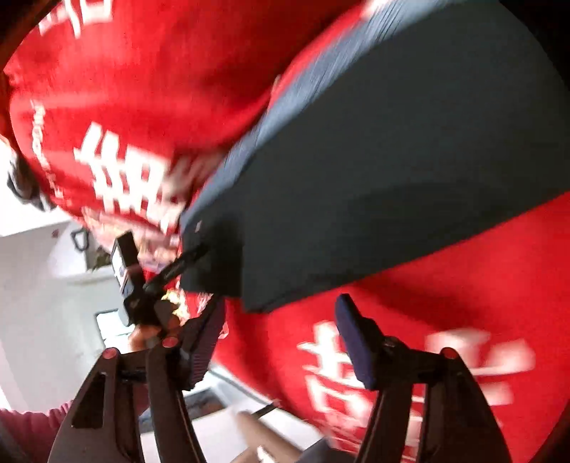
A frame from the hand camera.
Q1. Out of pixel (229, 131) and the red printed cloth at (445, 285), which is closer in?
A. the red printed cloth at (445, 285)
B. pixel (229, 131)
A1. A.

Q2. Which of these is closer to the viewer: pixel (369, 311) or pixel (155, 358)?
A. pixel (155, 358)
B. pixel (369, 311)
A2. A.

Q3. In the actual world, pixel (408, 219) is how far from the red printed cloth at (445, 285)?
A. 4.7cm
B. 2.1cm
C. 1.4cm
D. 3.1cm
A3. A.

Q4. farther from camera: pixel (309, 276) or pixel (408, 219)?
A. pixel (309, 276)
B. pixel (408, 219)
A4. A.

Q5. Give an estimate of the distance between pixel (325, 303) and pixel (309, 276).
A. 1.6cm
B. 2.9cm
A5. B.

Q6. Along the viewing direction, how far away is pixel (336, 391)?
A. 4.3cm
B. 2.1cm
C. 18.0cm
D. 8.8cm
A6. C.

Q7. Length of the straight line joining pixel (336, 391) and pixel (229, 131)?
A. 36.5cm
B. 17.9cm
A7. A.

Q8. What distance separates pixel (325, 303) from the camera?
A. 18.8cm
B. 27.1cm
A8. A.

